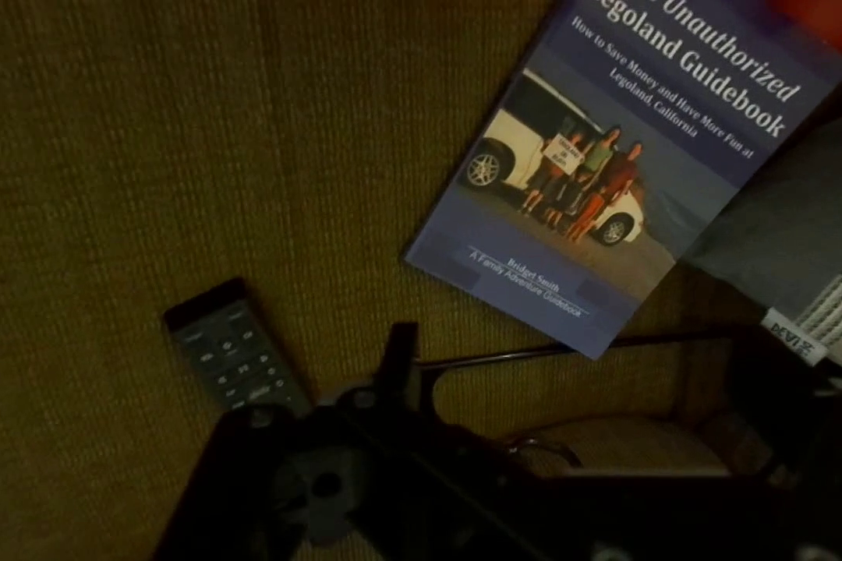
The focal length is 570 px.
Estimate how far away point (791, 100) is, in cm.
32.4
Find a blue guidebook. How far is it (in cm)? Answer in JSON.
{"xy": [662, 90], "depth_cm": 32.4}
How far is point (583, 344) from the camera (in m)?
0.387
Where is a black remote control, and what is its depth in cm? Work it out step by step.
Position in the image: (214, 324)
Edges: (203, 381), (273, 341)
Size in the image = sqrt((273 - 203)**2 + (381 - 341)**2) = 81 px
True size ~ 4.3 cm
Depth = focal length * true size / size in the image = 570 * 4.3 / 81 = 30.3 cm
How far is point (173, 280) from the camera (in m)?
0.310
